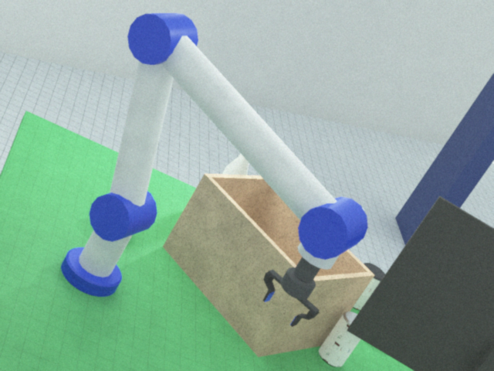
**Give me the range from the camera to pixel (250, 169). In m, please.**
5.0m

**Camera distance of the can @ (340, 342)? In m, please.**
2.3m

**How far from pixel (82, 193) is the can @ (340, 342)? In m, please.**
0.7m

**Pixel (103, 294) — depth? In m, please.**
2.1m

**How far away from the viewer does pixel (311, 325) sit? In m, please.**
2.3m

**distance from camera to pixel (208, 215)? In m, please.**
2.3m

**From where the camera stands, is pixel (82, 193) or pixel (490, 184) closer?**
pixel (82, 193)

